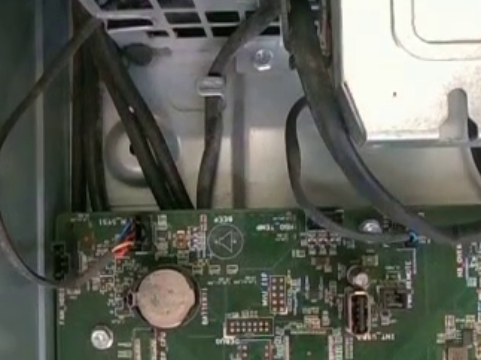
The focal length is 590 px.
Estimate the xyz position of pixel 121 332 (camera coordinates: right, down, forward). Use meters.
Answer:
(-0.041, 0.053, 0.206)

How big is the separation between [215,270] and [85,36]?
0.089 metres

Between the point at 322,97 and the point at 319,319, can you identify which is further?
the point at 319,319

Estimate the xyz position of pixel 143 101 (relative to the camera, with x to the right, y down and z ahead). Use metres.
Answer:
(-0.035, -0.028, 0.221)

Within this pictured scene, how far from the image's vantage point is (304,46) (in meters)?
0.140

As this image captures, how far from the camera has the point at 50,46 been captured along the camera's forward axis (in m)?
0.213

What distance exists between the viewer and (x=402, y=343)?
19.7 centimetres

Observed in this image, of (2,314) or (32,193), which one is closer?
(2,314)

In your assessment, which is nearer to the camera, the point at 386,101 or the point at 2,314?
the point at 386,101

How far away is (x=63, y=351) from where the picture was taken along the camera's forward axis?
207 mm

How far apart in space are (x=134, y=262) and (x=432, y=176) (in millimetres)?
113

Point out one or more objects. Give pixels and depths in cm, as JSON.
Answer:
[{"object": "coin battery", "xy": [167, 299], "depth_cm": 20.0}, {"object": "grey drive cage", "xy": [447, 3], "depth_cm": 12.5}]

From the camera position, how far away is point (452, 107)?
0.124 metres

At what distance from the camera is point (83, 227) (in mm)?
211

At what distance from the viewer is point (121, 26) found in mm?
208

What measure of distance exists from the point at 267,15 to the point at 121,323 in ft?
0.375

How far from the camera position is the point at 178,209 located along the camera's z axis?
0.219 m

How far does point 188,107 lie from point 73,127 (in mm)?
43
